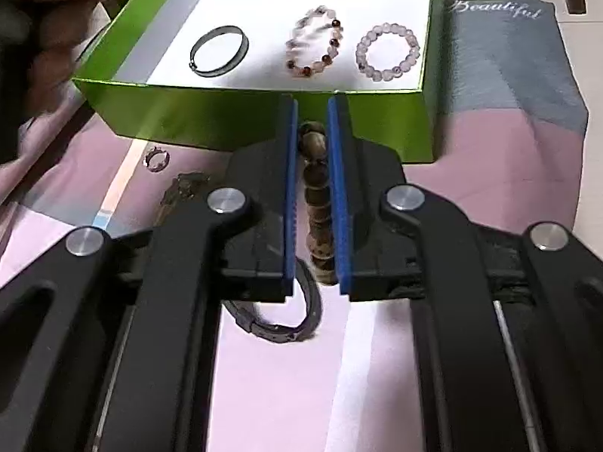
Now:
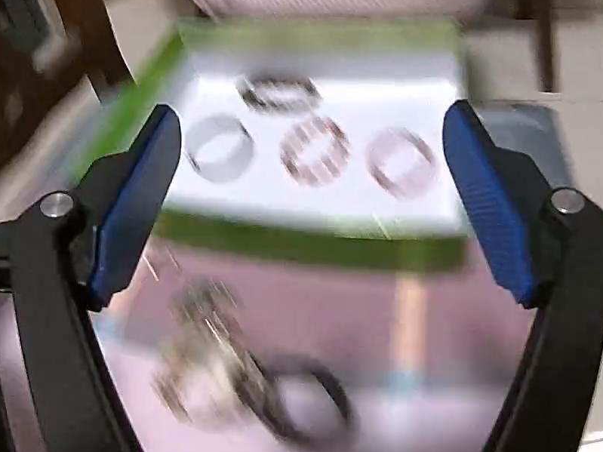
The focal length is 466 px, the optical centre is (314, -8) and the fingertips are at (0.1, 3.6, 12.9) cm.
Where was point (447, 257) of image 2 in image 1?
[425, 138]
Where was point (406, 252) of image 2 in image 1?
[388, 132]
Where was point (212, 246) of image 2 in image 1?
[205, 140]
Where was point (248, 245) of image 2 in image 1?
[236, 133]
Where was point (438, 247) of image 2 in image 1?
[417, 129]
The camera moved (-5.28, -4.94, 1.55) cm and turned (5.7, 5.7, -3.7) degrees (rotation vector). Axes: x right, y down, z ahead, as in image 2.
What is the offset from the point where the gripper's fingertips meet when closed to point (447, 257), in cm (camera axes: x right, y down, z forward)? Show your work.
Same point in image 1: (425, 138)
Lens distortion: too large to triangulate
Depth by eye ~ 24.0 cm
Right of the camera ~ 8.1 cm
Down from the camera ~ 16.1 cm
Offset = (right, down, depth) - fingertips = (8.1, 16.1, 24.0) - (0.1, 3.6, 12.9) = (8.0, 12.5, 11.1) cm
Between the fingers? no
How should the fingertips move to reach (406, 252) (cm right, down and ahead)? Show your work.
Same point in image 1: (388, 132)
Lens distortion: too large to triangulate
Depth by eye ~ 24.2 cm
Right of the camera ~ 5.5 cm
Down from the camera ~ 15.5 cm
Offset = (right, down, depth) - fingertips = (5.5, 15.5, 24.2) - (0.1, 3.6, 12.9) = (5.4, 11.9, 11.3) cm
Between the fingers? no
